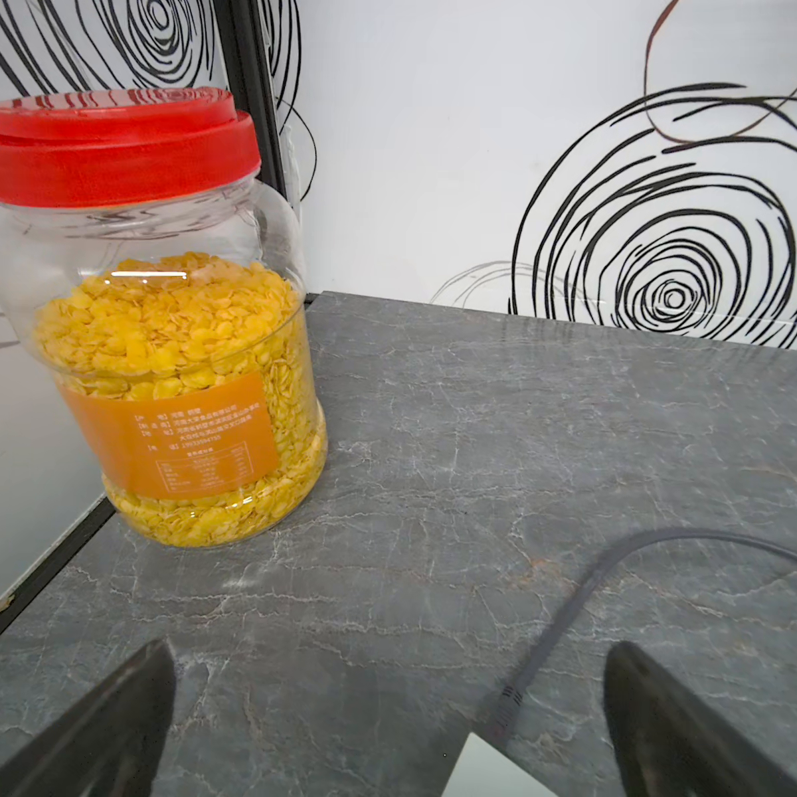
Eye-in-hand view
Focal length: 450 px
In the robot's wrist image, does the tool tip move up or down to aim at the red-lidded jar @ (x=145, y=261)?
up
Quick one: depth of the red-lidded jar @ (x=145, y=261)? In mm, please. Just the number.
188
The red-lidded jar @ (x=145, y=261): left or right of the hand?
left
